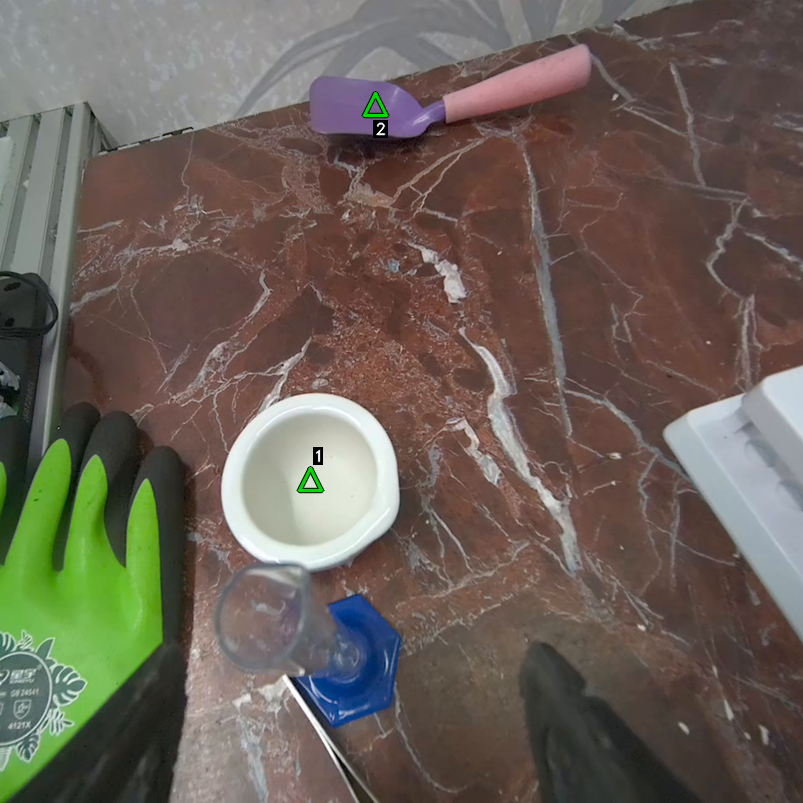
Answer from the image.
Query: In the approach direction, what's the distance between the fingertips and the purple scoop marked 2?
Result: Looking down the gripper's axis, the fingertips are behind the purple scoop marked 2 by 13.2 inches.
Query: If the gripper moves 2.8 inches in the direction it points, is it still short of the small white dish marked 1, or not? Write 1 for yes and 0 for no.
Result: 1
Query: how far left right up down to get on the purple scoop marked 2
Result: For a straight-on approach to the purple scoop marked 2, shift the end effector 1.0 inches right and 4.8 inches up.
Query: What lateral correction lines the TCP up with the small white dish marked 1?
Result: The left/right gap between the gripper fingers and the small white dish marked 1 measures 0.6 inches left.
